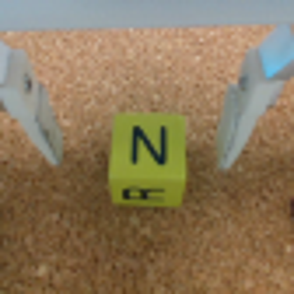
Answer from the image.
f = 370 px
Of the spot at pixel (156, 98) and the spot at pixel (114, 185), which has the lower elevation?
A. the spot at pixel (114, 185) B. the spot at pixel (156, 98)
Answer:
B. the spot at pixel (156, 98)
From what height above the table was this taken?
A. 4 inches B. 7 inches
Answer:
B. 7 inches
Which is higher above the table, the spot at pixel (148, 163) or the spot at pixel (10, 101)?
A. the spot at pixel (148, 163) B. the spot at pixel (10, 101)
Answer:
B. the spot at pixel (10, 101)
